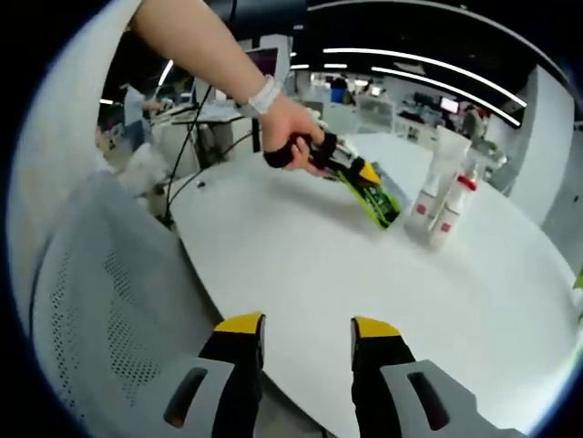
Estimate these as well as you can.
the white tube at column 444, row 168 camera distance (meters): 0.234
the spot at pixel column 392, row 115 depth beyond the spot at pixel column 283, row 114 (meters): 1.293
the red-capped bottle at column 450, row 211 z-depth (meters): 0.224
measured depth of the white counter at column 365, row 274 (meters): 0.238
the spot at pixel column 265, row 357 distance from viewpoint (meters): 0.155
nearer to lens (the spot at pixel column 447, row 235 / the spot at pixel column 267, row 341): spot at pixel column 267, row 341
